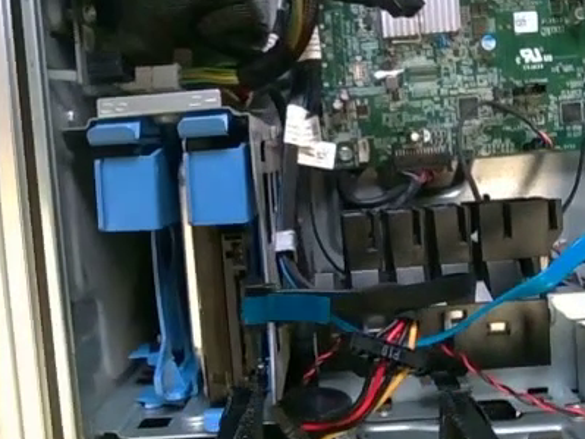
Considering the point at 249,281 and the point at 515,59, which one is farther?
the point at 515,59

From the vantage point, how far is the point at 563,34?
1.051 ft

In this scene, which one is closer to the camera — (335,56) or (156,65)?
(156,65)

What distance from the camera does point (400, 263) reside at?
0.264m

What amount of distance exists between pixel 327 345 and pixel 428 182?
13.3 cm

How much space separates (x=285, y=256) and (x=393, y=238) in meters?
0.050

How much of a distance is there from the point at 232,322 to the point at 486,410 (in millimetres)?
123

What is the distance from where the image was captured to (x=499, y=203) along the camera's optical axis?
26.0 cm

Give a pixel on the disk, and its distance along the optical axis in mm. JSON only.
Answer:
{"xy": [220, 188], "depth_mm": 204}

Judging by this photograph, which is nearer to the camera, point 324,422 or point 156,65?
point 324,422

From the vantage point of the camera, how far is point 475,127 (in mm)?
329

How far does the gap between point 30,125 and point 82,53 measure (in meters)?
0.040

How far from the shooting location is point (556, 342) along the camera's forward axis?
0.259m

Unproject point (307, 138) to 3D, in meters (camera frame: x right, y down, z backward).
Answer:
(0.007, -0.039, -0.276)

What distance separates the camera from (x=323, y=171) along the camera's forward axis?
1.121ft

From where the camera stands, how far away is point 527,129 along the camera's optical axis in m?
0.327

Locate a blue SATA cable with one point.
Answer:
[568,260]

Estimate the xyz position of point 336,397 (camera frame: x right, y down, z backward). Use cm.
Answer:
(1.8, 7.2, -23.9)

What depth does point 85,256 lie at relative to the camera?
0.219 meters
